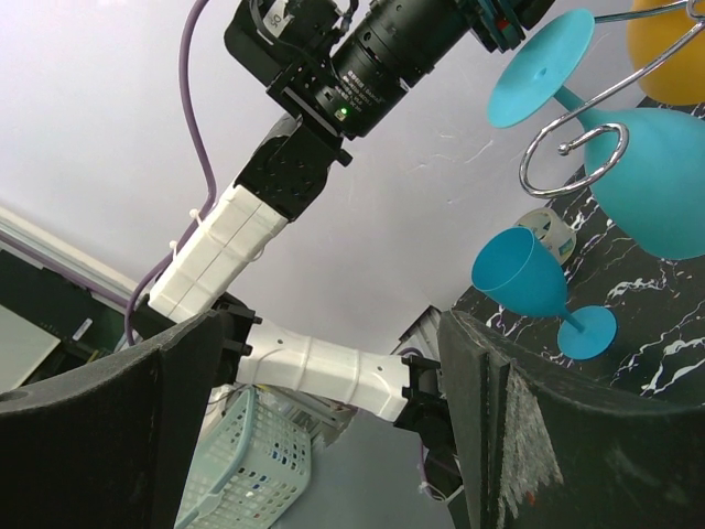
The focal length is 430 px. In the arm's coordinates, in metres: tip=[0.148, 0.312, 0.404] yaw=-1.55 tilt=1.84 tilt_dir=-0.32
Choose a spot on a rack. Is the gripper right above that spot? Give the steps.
Rack: pixel (566, 148)
Spot straight below the gripper: below the picture
Gap right in the picture ≈ 0.101 m
Gap up in the picture ≈ 0.069 m
Picture right, in the arm's axes = (cos(yaw), sin(yaw)) = (cos(-1.55), sin(-1.55)) = (0.021, -1.000)
Picture up, in the arm's axes = (-sin(yaw), cos(yaw)) = (1.000, 0.021)
Move = gap right · picture right + gap up · picture up = 0.101 · (0.021, -1.000) + 0.069 · (1.000, 0.021) = (0.071, -0.100) m
Target = tip + move = (0.148, 0.312) + (0.071, -0.100) = (0.219, 0.212) m
Length of the move = √(0.071² + (-0.100)²) = 0.123 m
Lined up (within 0.02 m)? 0.123 ≥ 0.02, so no
